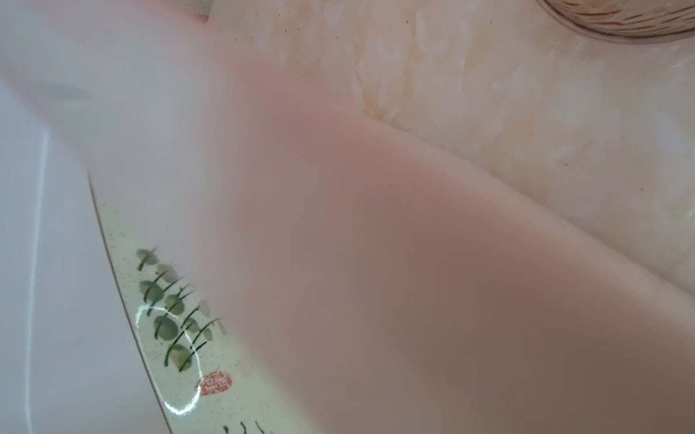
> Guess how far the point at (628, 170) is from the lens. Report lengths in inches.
5.9 inches
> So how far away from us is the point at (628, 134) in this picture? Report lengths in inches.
5.9 inches
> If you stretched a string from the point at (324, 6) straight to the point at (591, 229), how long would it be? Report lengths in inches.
7.9 inches
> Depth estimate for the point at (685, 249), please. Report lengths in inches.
5.3 inches
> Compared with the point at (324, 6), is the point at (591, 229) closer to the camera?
Yes
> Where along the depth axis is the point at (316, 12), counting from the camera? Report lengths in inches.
10.4 inches
